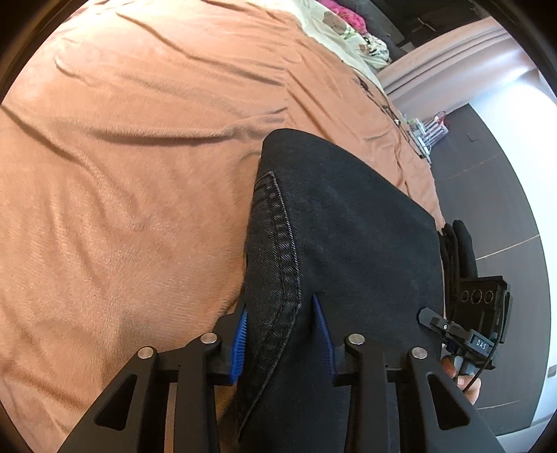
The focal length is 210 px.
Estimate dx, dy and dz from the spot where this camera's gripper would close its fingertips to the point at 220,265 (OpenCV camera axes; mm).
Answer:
(-38, -18, 4)

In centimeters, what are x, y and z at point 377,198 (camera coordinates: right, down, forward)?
(9.3, -3.9, 18.8)

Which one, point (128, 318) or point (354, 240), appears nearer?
point (128, 318)

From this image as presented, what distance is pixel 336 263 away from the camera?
0.142 meters

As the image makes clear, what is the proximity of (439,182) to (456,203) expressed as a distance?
0.751ft

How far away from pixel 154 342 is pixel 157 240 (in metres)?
0.060

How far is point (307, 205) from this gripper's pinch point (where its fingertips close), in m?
0.062

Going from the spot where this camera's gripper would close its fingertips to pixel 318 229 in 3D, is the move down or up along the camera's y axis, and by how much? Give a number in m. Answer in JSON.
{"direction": "up", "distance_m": 0.042}

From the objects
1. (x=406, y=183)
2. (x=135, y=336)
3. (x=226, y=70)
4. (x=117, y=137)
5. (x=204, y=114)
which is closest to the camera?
(x=135, y=336)

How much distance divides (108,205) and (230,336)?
10.6 centimetres

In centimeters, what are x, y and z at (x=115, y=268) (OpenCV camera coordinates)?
(-9.2, 1.6, 9.3)

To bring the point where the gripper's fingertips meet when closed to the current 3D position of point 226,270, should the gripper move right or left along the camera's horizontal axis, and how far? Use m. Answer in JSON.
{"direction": "left", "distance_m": 0.035}

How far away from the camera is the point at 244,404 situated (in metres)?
0.084

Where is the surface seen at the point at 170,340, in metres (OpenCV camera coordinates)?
(-0.062, 0.057, 0.100)

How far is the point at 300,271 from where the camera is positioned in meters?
0.112

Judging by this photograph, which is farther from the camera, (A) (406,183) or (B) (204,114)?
(A) (406,183)

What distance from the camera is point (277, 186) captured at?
135 mm

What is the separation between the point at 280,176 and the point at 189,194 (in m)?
0.064

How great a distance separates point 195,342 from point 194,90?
0.218 m

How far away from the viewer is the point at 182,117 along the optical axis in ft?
0.483

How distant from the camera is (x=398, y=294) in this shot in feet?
0.573

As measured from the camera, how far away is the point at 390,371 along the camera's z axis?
60 mm

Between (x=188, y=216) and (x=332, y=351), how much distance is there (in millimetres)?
115

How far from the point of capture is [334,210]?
0.155 metres

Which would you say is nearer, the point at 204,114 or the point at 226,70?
the point at 204,114

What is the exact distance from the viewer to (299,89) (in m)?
0.296

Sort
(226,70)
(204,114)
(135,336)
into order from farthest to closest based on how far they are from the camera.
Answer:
1. (226,70)
2. (204,114)
3. (135,336)
